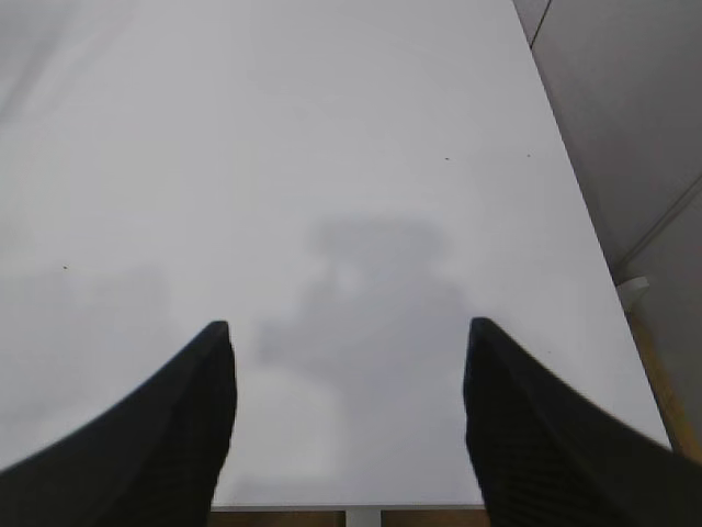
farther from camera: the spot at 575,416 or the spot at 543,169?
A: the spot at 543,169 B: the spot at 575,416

A

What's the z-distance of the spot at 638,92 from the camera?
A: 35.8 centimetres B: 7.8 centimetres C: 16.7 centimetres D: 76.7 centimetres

D

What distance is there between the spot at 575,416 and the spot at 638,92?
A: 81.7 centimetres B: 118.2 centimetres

A

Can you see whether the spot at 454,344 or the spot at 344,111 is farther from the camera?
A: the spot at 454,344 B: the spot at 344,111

B

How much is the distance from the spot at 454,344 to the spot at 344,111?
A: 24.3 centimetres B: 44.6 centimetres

A

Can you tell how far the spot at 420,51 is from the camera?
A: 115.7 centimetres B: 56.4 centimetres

B

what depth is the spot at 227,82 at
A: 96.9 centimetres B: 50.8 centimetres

B

